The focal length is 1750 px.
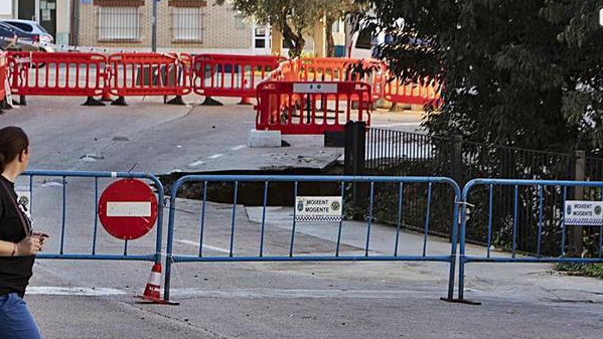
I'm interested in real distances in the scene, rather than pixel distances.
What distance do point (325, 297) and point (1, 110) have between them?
21.1 meters

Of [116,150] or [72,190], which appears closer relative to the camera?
[72,190]

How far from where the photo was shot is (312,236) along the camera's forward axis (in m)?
18.8

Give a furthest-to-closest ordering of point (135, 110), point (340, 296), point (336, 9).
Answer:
point (336, 9) → point (135, 110) → point (340, 296)

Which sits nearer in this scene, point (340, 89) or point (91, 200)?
point (91, 200)

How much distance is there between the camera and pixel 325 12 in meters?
49.7

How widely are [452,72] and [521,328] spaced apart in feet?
25.9

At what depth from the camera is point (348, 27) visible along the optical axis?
55.3 metres

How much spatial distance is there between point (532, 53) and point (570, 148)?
48.5 inches

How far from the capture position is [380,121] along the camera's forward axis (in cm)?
3527

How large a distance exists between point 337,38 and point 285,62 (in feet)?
78.9

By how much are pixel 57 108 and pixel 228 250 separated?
62.8 feet

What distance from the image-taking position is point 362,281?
15.6m

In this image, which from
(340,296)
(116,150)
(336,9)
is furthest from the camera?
(336,9)

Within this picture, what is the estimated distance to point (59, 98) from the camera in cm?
3896

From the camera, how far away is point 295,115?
29.9 m

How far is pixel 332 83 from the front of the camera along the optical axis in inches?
1163

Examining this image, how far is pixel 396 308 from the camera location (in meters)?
13.7

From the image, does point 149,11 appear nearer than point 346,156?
No

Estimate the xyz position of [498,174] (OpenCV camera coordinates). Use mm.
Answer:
(2090, 53, 18639)

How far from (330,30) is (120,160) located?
1076 inches

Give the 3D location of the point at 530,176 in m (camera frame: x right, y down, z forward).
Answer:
(2.36, 0.07, 18.18)

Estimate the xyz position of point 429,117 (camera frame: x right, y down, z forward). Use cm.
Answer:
(161, -66, 2210)
